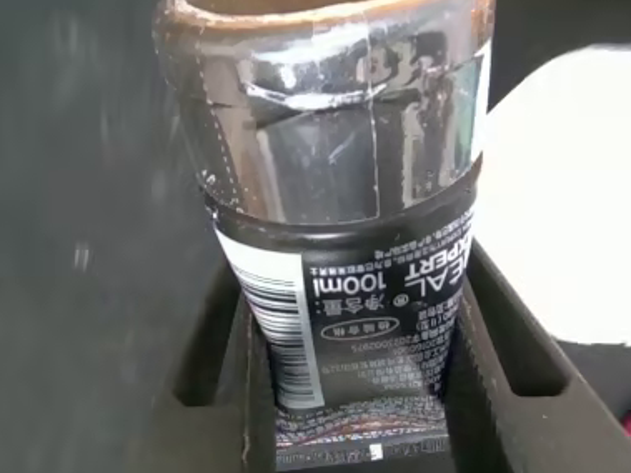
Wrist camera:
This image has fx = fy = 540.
estimated depth of the black tube at (353, 315) - 0.09 m
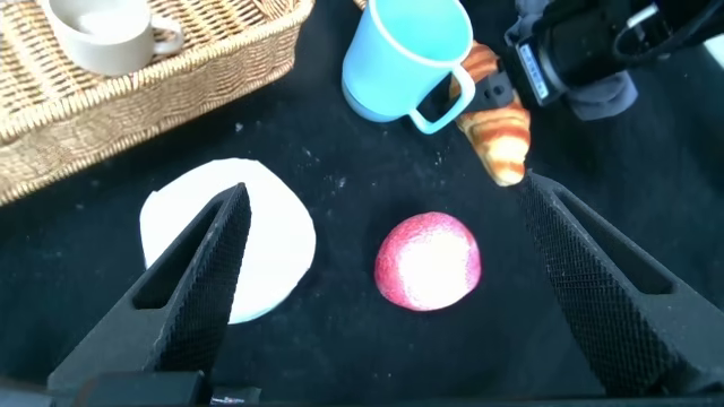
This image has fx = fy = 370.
estimated depth of the red-pink peach at (428, 262) - 0.23 m
